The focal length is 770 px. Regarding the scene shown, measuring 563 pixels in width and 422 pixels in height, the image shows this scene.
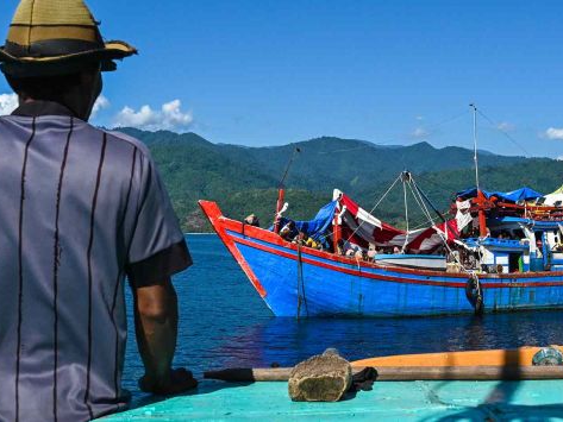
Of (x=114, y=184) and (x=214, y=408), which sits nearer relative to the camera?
(x=114, y=184)

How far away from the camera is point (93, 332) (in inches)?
88.9

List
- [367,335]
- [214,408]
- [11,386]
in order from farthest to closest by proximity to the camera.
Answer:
[367,335] → [214,408] → [11,386]

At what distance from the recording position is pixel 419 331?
26640 millimetres

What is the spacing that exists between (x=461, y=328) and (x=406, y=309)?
2.08 m

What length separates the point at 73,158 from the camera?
217 cm

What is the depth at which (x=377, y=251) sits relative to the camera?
31113 millimetres

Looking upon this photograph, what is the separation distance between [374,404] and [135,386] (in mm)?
14724

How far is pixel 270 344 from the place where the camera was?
24.9 m

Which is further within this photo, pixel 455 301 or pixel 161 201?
pixel 455 301

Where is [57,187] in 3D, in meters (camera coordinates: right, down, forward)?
(-0.62, -0.07, 2.16)

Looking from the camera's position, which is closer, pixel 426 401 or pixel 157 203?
pixel 157 203

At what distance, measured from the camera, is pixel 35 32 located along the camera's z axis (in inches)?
90.8

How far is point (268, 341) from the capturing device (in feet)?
83.6

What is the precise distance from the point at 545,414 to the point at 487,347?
2163 cm

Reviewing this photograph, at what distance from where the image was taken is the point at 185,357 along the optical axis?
22783 millimetres

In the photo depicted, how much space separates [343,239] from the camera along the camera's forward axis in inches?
1186

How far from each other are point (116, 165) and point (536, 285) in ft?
103

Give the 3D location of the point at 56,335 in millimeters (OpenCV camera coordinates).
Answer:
(-641, 357, 2213)

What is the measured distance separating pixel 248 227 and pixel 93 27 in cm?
2341

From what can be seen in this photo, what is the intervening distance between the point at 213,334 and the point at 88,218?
26.2 m

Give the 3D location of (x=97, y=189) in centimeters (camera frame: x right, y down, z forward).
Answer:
(-52, -6, 218)

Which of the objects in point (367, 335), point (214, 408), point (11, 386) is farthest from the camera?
point (367, 335)
